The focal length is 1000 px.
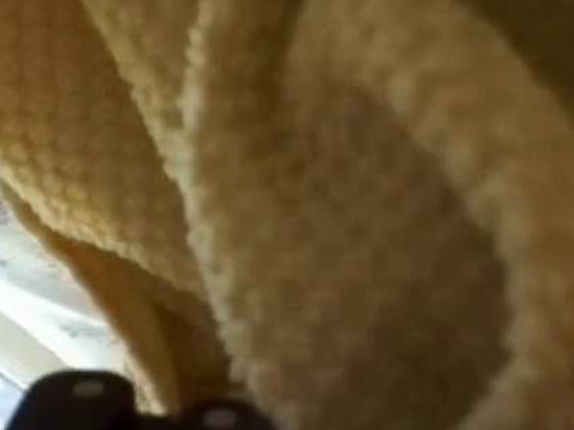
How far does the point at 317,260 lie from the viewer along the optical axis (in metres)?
0.103

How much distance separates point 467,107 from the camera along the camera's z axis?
0.093 metres

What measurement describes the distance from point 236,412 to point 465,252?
41 millimetres

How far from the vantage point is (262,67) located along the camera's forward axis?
0.345 ft

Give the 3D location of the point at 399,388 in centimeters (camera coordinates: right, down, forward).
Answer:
(1.1, 1.7, 10.1)

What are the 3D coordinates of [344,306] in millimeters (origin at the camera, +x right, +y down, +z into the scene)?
(6, 9, 102)

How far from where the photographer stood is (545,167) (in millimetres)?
91

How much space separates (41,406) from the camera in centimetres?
12.2

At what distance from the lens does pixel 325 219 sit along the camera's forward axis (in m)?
0.103

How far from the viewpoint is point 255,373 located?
0.346ft

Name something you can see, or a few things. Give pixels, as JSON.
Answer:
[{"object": "towel", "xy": [448, 186]}]

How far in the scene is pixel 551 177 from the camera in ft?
0.299
